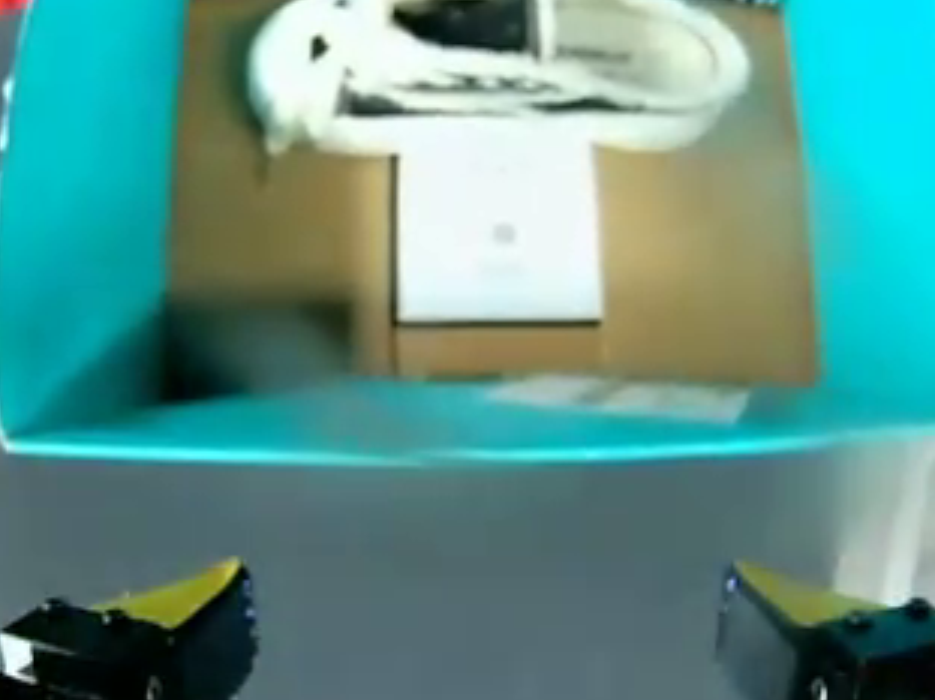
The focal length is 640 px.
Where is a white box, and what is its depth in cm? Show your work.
Pixel: (500, 244)
Endpoints: (395, 232), (596, 232)
Span in the image = 596 - 395 = 201 px
True span: about 11.1 cm
Depth = focal length * true span / span in the image = 640 * 11.1 / 201 = 35.3 cm
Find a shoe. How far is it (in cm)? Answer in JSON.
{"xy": [512, 34], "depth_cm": 27.8}
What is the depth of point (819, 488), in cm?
35.7
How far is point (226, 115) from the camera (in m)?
0.338
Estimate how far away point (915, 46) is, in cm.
22.7
